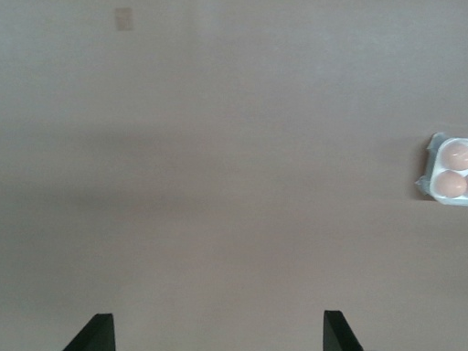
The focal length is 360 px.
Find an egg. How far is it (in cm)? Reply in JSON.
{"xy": [451, 183], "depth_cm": 53.2}
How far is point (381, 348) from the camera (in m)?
0.67
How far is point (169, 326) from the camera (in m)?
0.64
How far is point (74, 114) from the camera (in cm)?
52.8
